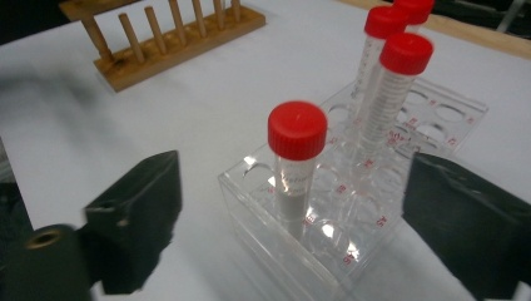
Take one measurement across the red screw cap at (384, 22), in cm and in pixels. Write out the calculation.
True span ≈ 2.0 cm
Endpoints: (366, 22), (406, 22)
Apparent span = 406 - 366 = 40 px
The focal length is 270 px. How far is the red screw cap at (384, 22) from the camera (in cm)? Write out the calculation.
Distance from the camera = focal length × true span / apparent span = 270 × 2.0 / 40 = 13.5 cm
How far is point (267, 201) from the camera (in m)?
0.139
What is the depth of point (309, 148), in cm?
9.2
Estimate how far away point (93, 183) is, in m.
0.237
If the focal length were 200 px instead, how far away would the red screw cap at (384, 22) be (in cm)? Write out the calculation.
Distance from the camera = focal length × true span / apparent span = 200 × 2.0 / 40 = 10.0 cm
